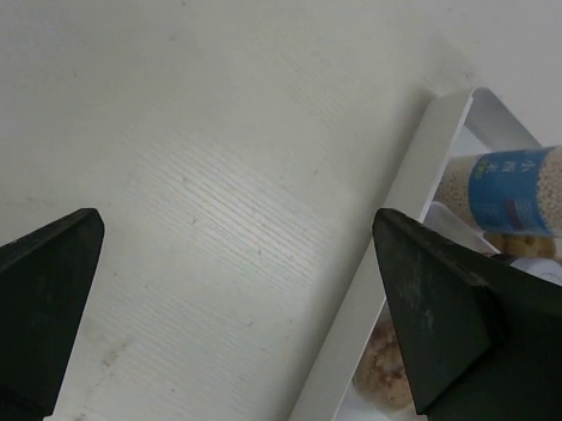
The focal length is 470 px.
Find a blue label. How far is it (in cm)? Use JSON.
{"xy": [505, 176], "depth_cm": 30.6}
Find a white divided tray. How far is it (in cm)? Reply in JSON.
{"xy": [329, 418], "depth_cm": 27.2}
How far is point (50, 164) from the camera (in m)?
0.250
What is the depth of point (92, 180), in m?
0.259
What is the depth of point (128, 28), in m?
0.275
